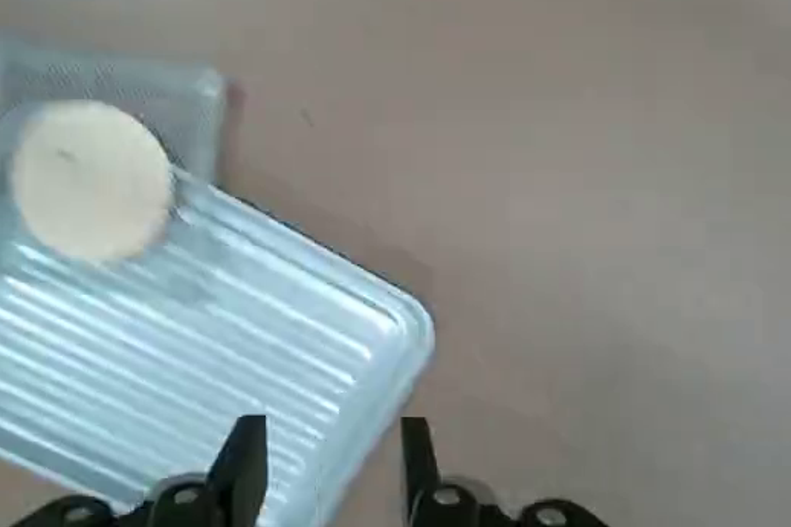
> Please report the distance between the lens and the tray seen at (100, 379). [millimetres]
About 346 mm from the camera.
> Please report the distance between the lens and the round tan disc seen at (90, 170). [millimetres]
About 311 mm from the camera.
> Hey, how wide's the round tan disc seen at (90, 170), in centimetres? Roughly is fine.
Something like 8 cm.
